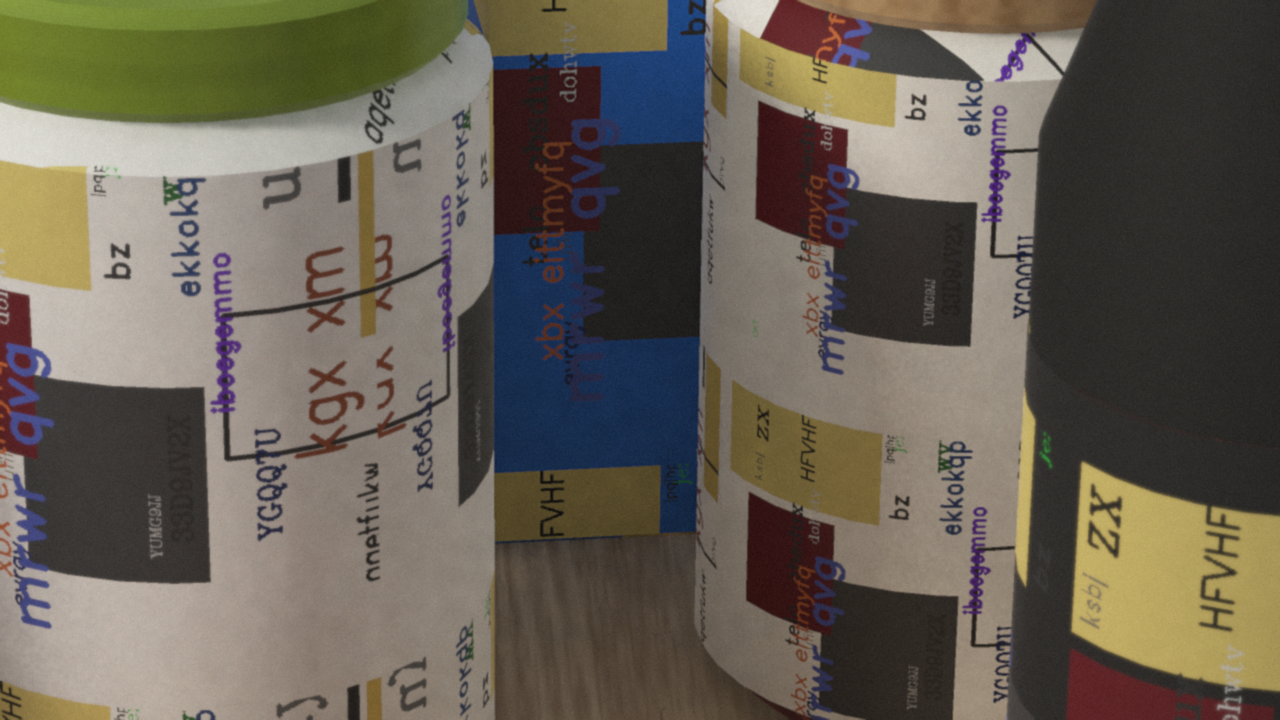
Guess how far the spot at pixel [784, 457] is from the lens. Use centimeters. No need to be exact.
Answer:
61
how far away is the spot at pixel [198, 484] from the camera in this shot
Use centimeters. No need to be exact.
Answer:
55
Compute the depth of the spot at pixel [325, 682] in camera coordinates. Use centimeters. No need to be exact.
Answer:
57
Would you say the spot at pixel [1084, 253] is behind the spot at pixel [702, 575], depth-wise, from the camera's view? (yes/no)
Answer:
No
